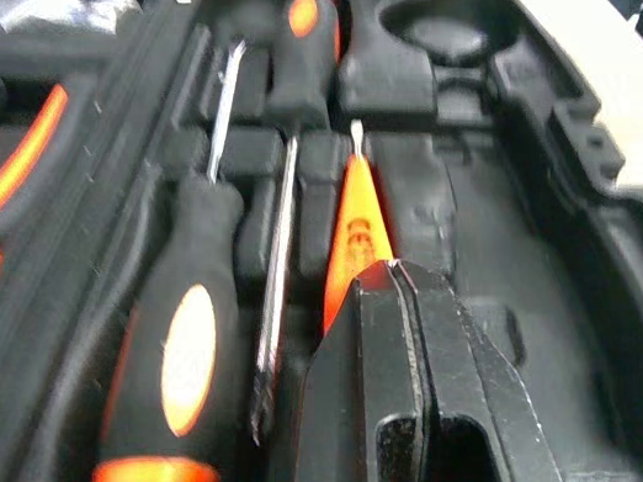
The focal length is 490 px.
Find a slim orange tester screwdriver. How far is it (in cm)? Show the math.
Location: (356, 221)
Endpoints: (335, 226), (386, 234)
Size in the image = sqrt((386 - 335)^2 + (234 - 226)^2) = 52 px
Actual size ≈ 1.3 cm
Depth = focal length * actual size / size in the image = 490 * 1.3 / 52 = 12.2 cm
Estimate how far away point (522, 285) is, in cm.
12.4
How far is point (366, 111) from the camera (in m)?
0.155
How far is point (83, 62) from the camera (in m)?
0.155
